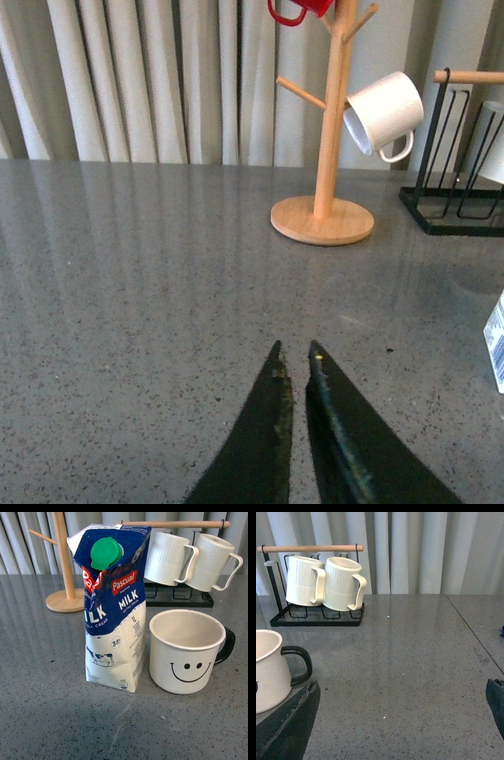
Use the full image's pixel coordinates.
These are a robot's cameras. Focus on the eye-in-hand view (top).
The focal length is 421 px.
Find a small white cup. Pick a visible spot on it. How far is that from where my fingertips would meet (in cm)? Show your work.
Where the fingertips would meet: pixel (287, 346), depth ≈ 10.2 cm
Small white cup: pixel (384, 114), depth ≈ 43.4 cm
Forward = object depth − fingertip depth = 43.4 − 10.2 = 33.2 cm
Right of the fingertips ≈ 13.0 cm
Down from the fingertips ≈ -17.0 cm
Straight-line distance = √(forward² + right² + down²) = √(33.2² + 13.0² + (-17.0)²) = 39.5 cm
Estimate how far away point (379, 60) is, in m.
0.624
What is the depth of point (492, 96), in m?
0.653
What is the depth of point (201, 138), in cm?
70.0
